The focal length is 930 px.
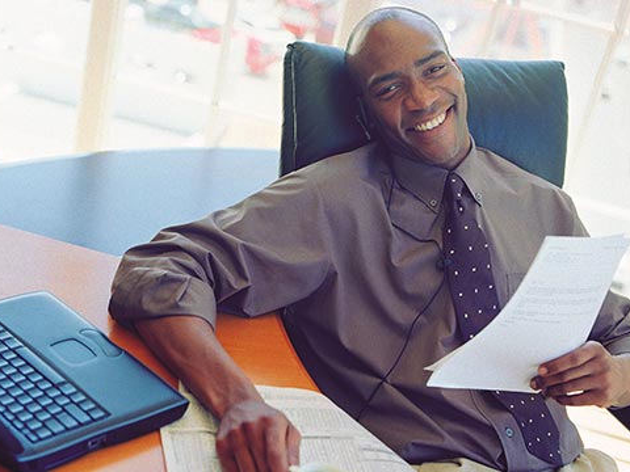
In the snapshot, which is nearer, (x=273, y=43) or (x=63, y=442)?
(x=63, y=442)

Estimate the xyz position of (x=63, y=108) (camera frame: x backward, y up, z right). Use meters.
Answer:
(-3.08, 0.43, -0.84)

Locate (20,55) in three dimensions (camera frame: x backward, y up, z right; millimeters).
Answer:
(-2997, 586, -957)

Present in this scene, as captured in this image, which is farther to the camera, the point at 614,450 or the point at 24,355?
the point at 614,450

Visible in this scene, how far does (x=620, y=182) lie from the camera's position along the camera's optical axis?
9.04 ft

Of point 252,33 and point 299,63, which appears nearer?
point 299,63

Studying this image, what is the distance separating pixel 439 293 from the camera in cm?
148

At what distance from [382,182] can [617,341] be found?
0.49 meters

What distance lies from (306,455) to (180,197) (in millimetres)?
990

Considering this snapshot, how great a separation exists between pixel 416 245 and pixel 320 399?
16.3 inches

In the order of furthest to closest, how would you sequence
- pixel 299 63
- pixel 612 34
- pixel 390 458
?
pixel 612 34 > pixel 299 63 > pixel 390 458

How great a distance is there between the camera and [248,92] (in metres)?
2.86

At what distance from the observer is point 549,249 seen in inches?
43.3

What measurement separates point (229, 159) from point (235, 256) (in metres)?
0.94

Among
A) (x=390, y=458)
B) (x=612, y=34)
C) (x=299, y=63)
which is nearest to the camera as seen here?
(x=390, y=458)

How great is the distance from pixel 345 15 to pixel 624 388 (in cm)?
150

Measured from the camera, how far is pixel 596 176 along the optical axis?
276cm

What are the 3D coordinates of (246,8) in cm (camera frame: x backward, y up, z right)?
(-275, 68, -20)

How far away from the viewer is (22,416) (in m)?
0.93

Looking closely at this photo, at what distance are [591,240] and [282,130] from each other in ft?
2.22

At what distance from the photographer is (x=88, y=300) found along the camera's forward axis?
1261 millimetres

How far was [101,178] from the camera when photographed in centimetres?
193

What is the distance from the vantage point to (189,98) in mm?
2911
